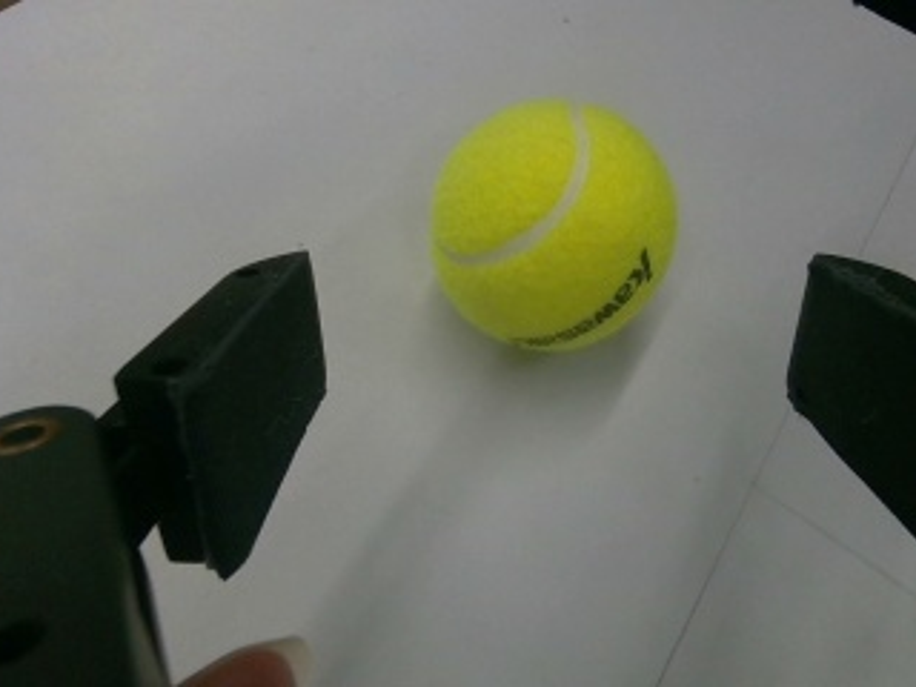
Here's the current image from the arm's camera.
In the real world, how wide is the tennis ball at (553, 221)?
About 60 millimeters across.
